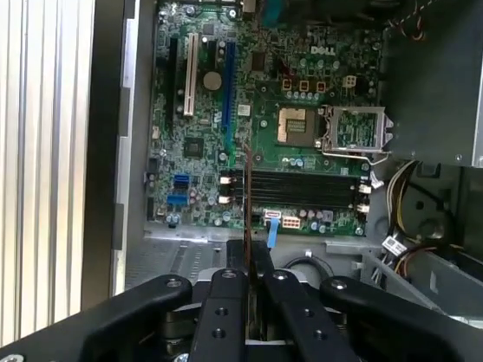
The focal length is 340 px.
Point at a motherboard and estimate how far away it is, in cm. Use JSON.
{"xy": [286, 93], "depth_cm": 37.3}
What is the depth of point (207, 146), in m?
0.378
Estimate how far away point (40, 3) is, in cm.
38.3
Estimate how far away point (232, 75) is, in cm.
37.2
